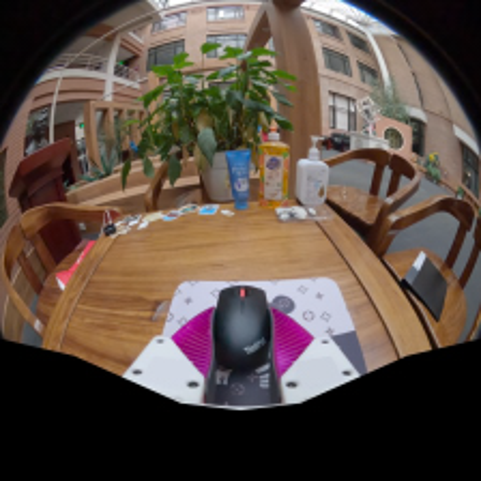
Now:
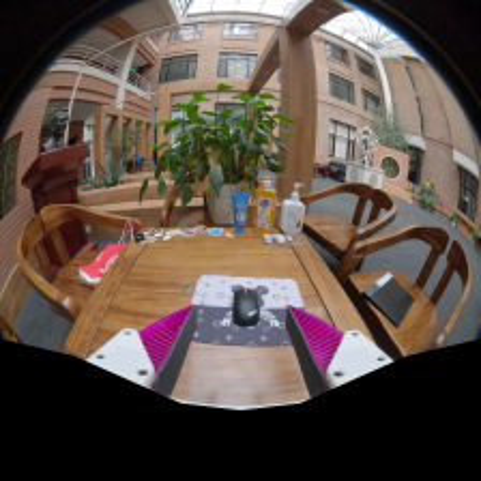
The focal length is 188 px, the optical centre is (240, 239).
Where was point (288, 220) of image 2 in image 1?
[308, 186]
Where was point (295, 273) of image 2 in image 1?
[331, 267]
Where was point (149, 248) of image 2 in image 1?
[119, 242]
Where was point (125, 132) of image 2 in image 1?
[117, 123]
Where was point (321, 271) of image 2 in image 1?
[366, 260]
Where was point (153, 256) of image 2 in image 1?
[121, 255]
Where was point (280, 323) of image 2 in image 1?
hidden
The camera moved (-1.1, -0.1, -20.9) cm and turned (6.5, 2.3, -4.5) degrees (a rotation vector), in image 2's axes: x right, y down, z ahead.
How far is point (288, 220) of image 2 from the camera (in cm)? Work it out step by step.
Same point in image 1: (308, 186)
Lens distortion: too large to triangulate
Depth by eye ≈ 71.0 cm
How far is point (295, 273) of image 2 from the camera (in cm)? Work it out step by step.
Same point in image 1: (331, 267)
Lens distortion: too large to triangulate
Depth by eye ≈ 51.0 cm
